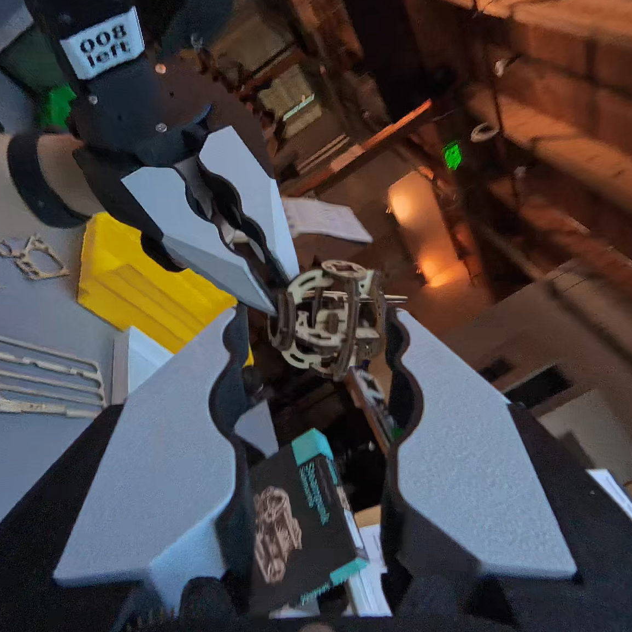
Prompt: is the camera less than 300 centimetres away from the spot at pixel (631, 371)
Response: No

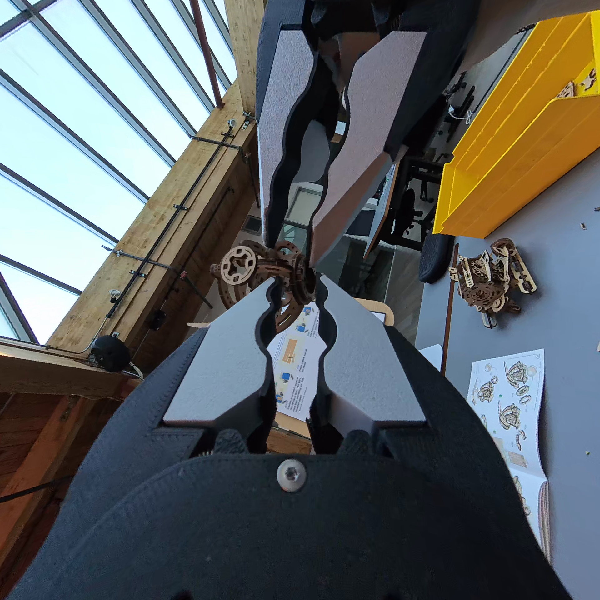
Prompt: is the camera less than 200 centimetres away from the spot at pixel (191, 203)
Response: No

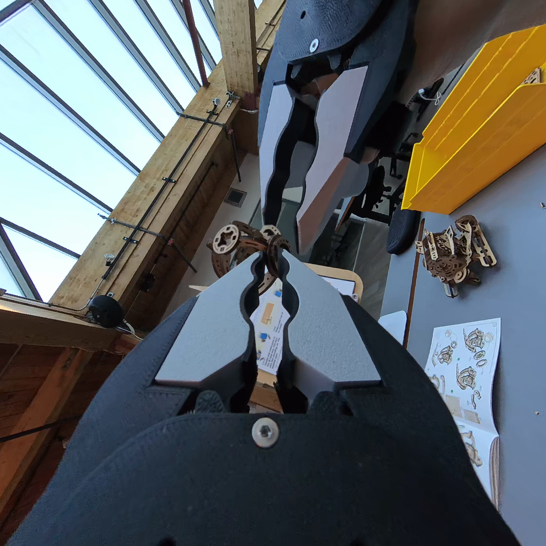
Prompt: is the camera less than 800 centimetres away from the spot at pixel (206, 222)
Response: Yes

